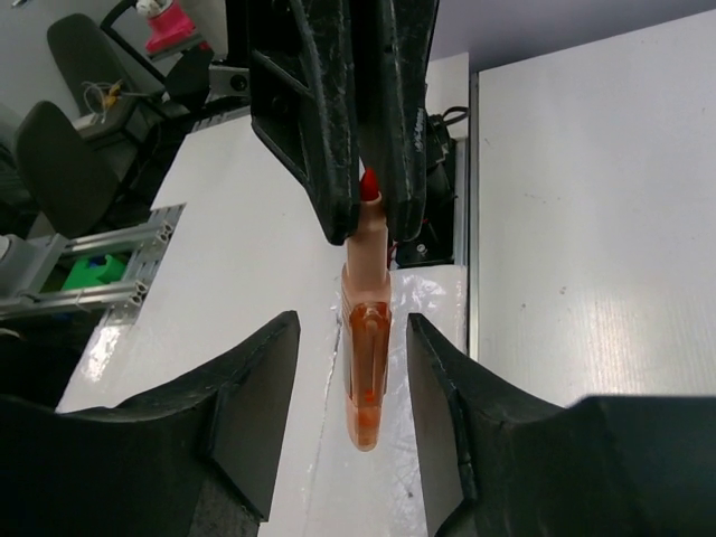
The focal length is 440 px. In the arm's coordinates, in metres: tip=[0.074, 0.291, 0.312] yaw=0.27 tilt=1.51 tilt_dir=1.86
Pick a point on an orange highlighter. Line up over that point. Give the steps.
Orange highlighter: pixel (366, 276)
Where the gripper would land: (490, 481)
Gap right in the image ≈ 0.020 m, ignoring height (the point only appears left of the landing spot because of the viewpoint)
Gap up in the image ≈ -0.009 m, ignoring height (the point only appears above the landing spot because of the viewpoint)
Image right, in the arm's axes = (cos(yaw), sin(yaw)) = (cos(0.27), sin(0.27)) = (0.964, 0.267)
Image up, in the arm's axes = (-sin(yaw), cos(yaw)) = (-0.267, 0.964)
Move = gap right × image right + gap up × image up = 0.020 × (0.964, 0.267) + (-0.009) × (-0.267, 0.964) = (0.022, -0.003) m
New position = tip + move = (0.074, 0.291) + (0.022, -0.003) = (0.096, 0.288) m
Distance to move = √(0.022² + (-0.003)²) = 0.022 m
Lined up to begin with (within 0.02 m)? 0.022 ≥ 0.02, so no
